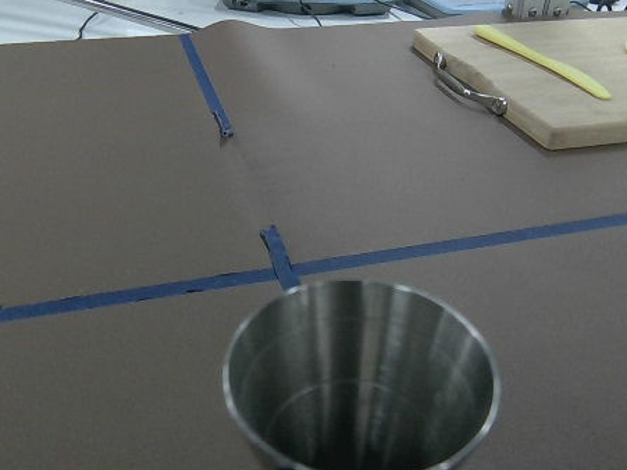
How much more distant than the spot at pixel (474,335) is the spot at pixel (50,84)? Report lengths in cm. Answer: 33.7 centimetres.
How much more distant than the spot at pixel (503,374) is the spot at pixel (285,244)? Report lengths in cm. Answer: 7.3 centimetres.
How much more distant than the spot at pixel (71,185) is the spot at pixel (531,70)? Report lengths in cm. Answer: 14.6 centimetres.
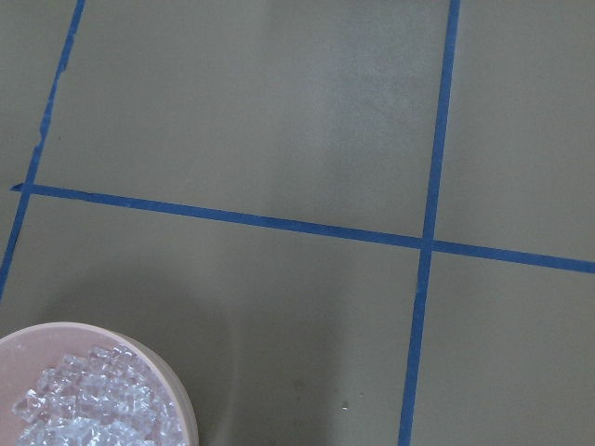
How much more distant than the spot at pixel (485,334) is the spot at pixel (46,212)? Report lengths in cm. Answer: 6.1 centimetres.
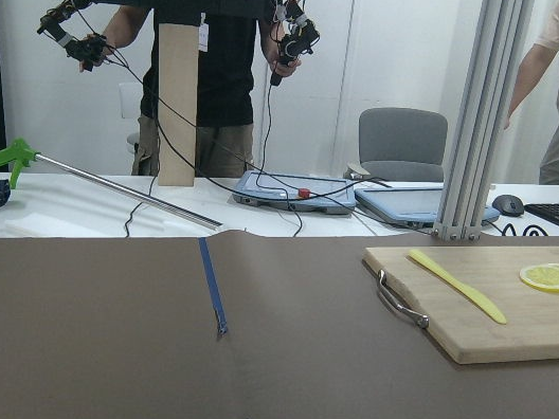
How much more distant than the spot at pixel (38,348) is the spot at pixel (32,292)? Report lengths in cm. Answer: 8.7 centimetres.
